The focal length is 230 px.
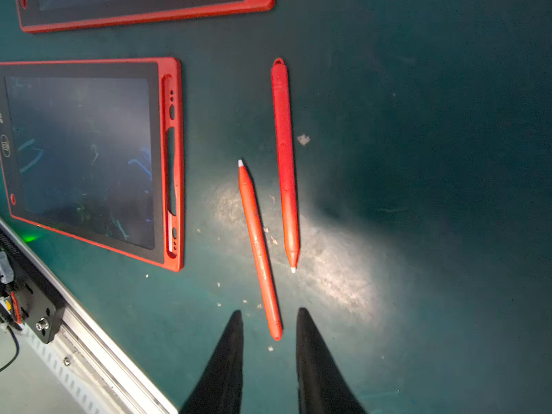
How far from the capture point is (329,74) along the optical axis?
11.9 centimetres

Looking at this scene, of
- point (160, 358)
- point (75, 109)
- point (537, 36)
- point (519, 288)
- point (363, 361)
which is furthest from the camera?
point (160, 358)

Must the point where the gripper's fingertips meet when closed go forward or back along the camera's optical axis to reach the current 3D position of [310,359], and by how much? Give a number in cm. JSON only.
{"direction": "back", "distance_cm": 2.6}

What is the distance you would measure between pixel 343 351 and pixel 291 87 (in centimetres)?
15.5

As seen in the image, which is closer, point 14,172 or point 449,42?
point 449,42

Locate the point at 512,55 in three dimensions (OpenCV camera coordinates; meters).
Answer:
(0.098, -0.059, 0.098)

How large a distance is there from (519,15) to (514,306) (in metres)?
0.12

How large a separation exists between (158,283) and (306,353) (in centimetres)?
16.3

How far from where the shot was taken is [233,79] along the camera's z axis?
135mm

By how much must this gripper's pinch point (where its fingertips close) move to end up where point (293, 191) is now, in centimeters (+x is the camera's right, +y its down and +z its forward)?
(1.4, -5.4, 4.1)

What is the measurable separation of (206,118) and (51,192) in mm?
185

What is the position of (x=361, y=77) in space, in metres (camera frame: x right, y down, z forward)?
(0.043, -0.061, 0.116)

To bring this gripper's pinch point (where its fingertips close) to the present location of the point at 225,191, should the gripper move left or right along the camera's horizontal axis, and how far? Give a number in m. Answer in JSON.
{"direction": "left", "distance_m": 0.030}

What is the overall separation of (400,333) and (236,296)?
0.11 m

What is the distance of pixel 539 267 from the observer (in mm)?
114

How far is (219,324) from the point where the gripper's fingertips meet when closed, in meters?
0.10

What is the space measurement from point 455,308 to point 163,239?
19.0 centimetres

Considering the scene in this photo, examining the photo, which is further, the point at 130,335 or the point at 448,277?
the point at 130,335

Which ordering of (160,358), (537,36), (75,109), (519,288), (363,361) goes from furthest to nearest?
(160,358), (75,109), (363,361), (519,288), (537,36)

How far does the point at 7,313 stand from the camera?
0.993 feet

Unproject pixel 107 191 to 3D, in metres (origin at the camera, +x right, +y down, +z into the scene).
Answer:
(-0.142, -0.012, 0.187)

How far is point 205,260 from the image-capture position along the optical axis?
6.85 inches

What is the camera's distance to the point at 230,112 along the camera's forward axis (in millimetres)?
140

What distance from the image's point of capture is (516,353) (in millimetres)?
126

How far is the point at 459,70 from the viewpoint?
0.10 metres

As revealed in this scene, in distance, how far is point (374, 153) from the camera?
0.401 feet

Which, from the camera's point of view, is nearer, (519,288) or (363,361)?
(519,288)
